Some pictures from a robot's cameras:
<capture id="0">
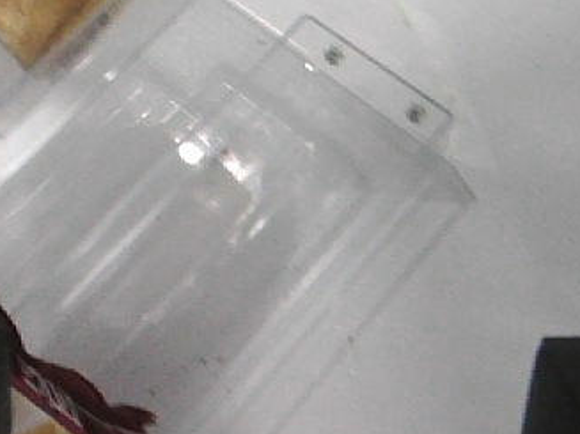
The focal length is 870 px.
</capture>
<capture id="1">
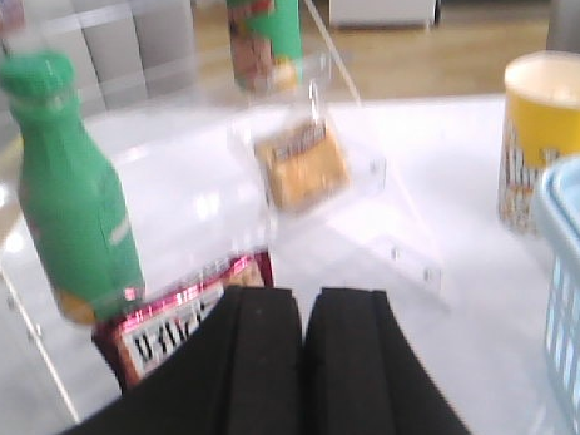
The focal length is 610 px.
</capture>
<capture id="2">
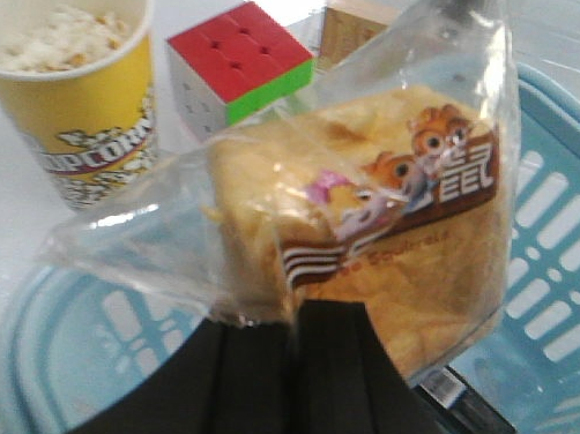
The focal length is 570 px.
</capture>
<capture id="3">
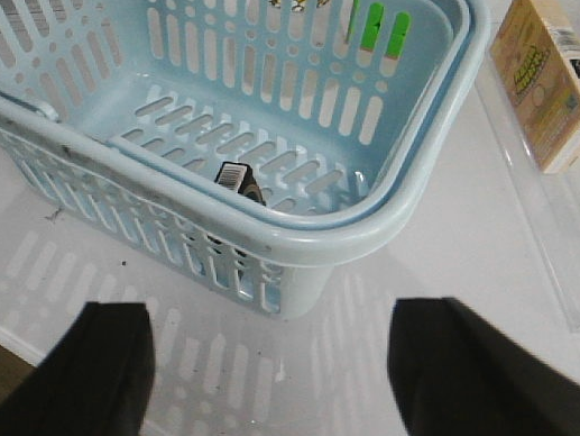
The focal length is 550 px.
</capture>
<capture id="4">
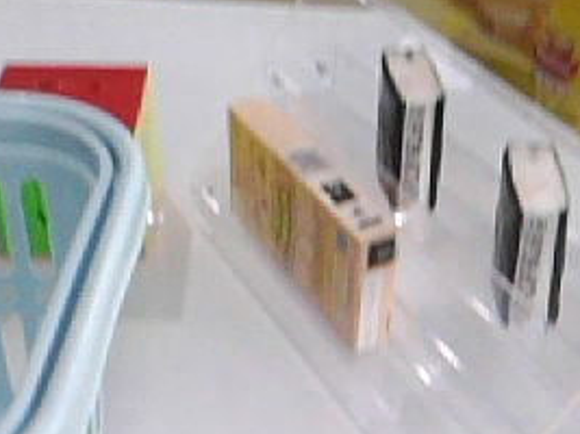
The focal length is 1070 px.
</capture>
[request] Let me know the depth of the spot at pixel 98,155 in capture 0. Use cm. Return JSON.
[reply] {"result_cm": 38.8}
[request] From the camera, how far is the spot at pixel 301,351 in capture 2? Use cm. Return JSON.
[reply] {"result_cm": 9.7}
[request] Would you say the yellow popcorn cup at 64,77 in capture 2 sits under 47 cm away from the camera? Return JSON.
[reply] {"result": true}
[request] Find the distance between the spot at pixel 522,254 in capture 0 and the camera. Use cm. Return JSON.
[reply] {"result_cm": 36.0}
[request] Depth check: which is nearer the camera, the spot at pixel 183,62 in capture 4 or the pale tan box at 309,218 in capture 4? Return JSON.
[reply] {"result": "pale tan box at 309,218 in capture 4"}
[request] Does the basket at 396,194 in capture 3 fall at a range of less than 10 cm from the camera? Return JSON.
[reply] {"result": false}
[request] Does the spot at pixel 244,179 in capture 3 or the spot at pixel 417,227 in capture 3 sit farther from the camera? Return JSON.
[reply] {"result": "spot at pixel 417,227 in capture 3"}
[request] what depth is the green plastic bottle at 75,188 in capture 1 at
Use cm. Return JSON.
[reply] {"result_cm": 40.5}
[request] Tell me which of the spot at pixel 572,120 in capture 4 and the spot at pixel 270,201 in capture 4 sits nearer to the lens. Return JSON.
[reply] {"result": "spot at pixel 572,120 in capture 4"}
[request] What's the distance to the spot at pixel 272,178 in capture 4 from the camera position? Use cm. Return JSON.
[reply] {"result_cm": 61.4}
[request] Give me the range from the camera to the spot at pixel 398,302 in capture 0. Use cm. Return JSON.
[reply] {"result_cm": 35.4}
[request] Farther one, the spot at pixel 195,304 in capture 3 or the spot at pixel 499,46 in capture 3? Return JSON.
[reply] {"result": "spot at pixel 499,46 in capture 3"}
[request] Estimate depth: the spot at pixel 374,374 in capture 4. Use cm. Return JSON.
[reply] {"result_cm": 58.1}
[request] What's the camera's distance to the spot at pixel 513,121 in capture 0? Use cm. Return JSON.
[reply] {"result_cm": 38.4}
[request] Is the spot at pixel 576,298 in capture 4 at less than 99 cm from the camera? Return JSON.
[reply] {"result": true}
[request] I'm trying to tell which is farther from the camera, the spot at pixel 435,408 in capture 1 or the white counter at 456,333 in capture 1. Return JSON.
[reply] {"result": "white counter at 456,333 in capture 1"}
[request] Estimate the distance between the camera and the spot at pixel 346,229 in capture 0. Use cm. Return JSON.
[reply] {"result_cm": 36.8}
